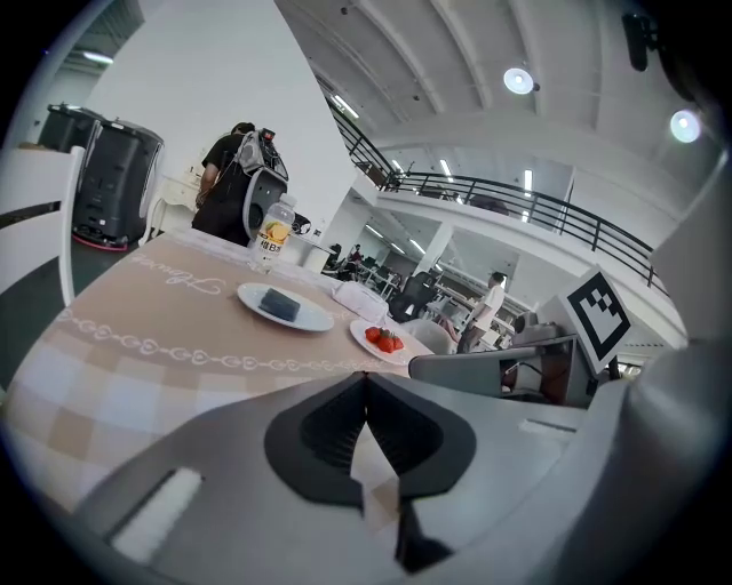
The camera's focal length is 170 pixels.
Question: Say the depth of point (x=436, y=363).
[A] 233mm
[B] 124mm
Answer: B

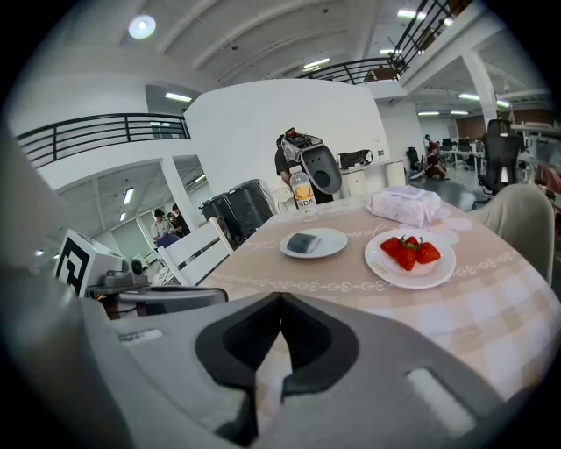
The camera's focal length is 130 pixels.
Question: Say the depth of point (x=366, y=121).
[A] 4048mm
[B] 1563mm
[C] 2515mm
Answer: B

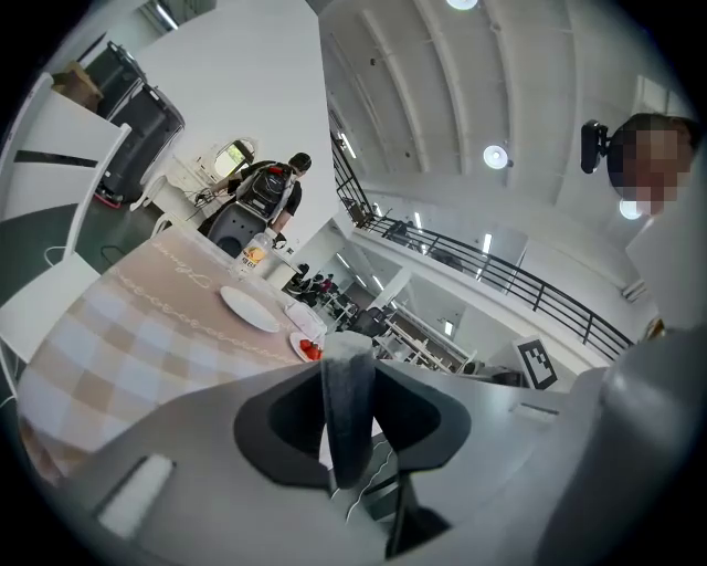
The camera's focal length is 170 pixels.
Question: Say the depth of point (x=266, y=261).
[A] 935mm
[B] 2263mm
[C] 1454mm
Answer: B

